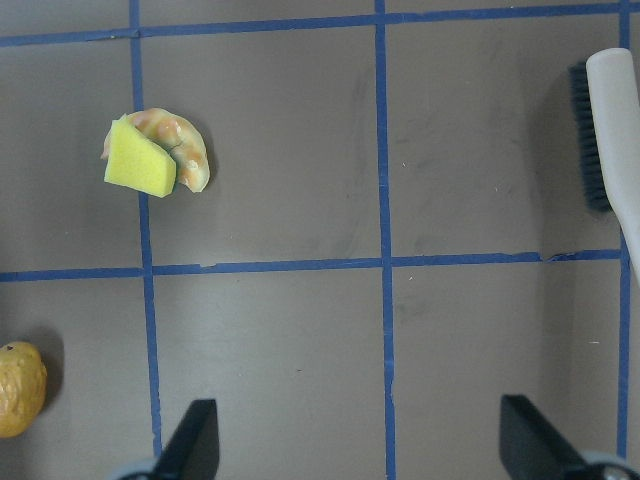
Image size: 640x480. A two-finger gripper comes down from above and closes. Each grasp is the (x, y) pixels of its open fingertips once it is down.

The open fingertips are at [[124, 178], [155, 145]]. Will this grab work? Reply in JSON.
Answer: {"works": false, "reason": "too_narrow"}

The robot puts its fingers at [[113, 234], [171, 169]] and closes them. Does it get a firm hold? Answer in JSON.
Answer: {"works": false, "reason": "finger_hits_object"}

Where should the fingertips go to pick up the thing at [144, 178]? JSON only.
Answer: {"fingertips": [[141, 201], [157, 122]]}

